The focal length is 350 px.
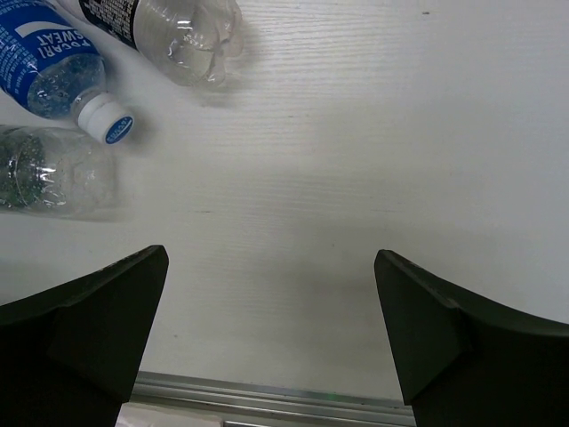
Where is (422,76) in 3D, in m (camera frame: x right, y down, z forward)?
(0.094, -0.097, 0.236)

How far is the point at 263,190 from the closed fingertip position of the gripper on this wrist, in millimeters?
126

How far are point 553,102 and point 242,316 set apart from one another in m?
0.28

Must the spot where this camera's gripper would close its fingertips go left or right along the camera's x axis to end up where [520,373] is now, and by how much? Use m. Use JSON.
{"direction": "right", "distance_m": 0.047}

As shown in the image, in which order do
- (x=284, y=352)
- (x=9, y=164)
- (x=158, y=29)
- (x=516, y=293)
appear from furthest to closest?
1. (x=284, y=352)
2. (x=516, y=293)
3. (x=9, y=164)
4. (x=158, y=29)

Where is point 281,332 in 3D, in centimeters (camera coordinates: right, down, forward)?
(-0.3, 9.7, 29.7)

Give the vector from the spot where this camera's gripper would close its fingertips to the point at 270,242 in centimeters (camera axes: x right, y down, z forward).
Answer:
(-0.5, 0.2, 12.9)

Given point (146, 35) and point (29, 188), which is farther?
point (29, 188)

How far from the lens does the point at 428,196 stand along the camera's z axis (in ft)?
0.83

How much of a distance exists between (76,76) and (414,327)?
0.25 meters

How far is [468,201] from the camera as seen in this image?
251 millimetres

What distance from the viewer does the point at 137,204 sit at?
0.29 m

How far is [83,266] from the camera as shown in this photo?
30.7 cm

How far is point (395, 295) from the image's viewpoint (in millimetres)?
124

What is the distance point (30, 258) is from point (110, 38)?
0.21m

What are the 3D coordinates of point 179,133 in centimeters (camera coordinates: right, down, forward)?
(-8.2, -6.5, 26.8)

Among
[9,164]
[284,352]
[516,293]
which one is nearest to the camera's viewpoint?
[9,164]

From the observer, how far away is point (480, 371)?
0.07 metres

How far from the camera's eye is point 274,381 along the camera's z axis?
31.0 cm

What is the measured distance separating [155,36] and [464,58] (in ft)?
0.65

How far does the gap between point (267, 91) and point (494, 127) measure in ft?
0.53

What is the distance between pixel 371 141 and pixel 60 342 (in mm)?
222

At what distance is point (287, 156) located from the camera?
0.856 ft

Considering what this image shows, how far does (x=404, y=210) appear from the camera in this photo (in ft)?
0.85

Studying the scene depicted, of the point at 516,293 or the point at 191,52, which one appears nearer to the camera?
the point at 191,52

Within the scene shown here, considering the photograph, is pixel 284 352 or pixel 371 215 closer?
pixel 371 215

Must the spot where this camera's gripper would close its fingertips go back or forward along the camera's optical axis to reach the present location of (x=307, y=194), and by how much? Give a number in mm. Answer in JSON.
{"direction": "forward", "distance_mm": 116}
